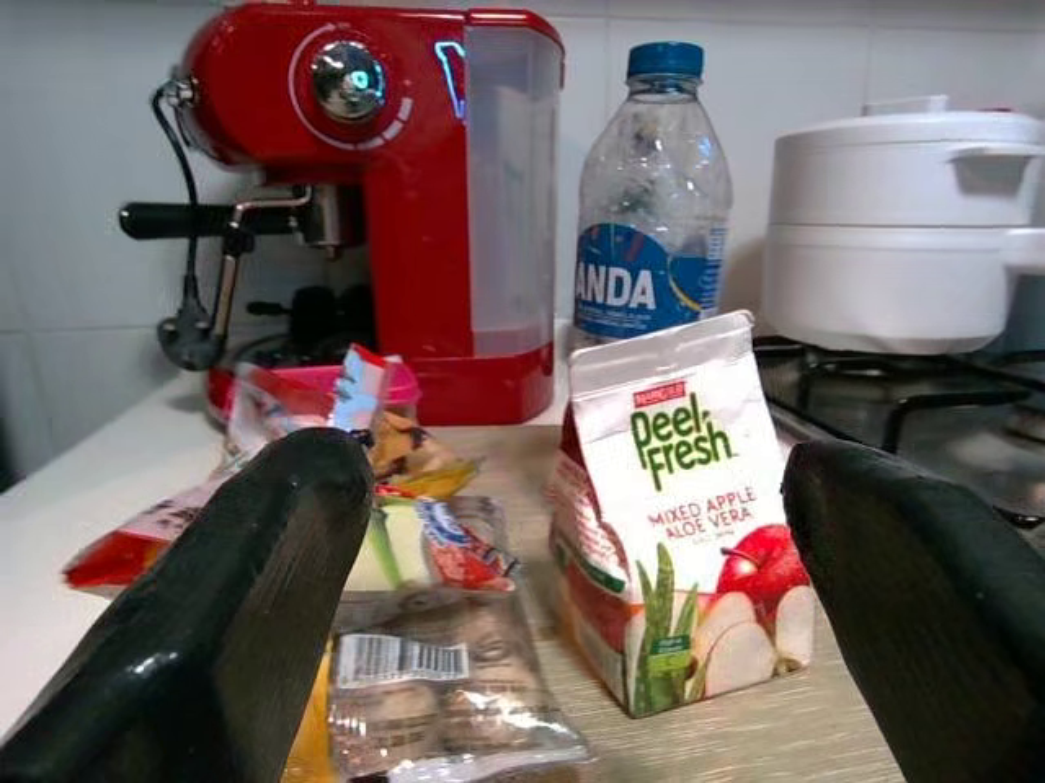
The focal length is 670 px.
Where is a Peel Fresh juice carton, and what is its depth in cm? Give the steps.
Position in the image: (678, 506)
Opposite edges: (631, 339), (707, 697)
Apparent size = √((707 - 631)² + (697 - 339)²) = 366 px
Actual size ≈ 10.9 cm
Depth = focal length × actual size / apparent size = 670 × 10.9 / 366 = 20.0 cm
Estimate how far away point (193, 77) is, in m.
0.392
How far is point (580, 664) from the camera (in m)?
0.213
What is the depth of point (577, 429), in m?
0.202
